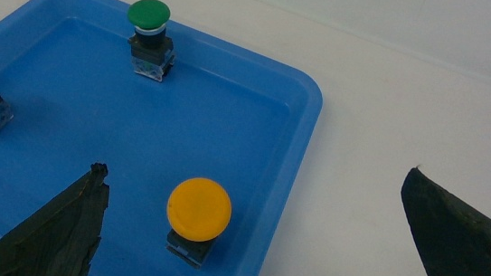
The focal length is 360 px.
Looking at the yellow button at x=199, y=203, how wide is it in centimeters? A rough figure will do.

4 cm

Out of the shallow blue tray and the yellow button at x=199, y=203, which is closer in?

The yellow button

